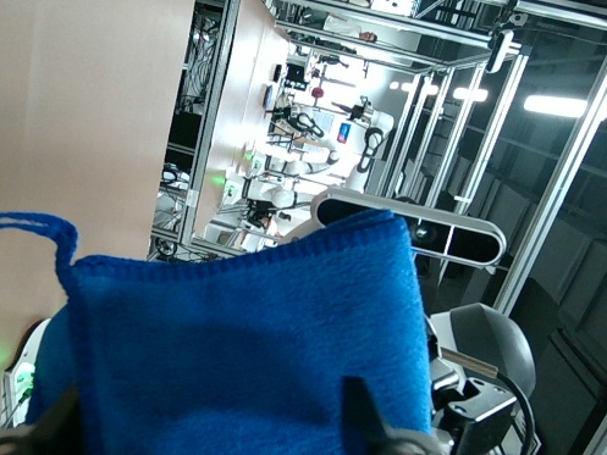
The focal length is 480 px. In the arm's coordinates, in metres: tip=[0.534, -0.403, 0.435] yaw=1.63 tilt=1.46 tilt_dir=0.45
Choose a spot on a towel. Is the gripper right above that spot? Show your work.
Towel: at (207, 366)
Spot straight below the gripper: (42, 357)
Error right in the picture ≈ 0.012 m
Error up in the picture ≈ 0.017 m
Picture right, in the arm's axes = (cos(yaw), sin(yaw)) = (cos(1.63), sin(1.63)) = (-0.059, 0.998)
Picture up, in the arm's axes = (-sin(yaw), cos(yaw)) = (-0.998, -0.059)
Move = error right × picture right + error up × picture up = 0.012 × (-0.059, 0.998) + 0.017 × (-0.998, -0.059) = (-0.018, 0.011) m
Goal = tip + move = (0.534, -0.403) + (-0.018, 0.011) = (0.516, -0.392) m
Length of the move = √((-0.018)² + 0.011²) = 0.021 m
Lined up (within 0.02 m)? 0.021 ≥ 0.02, so no
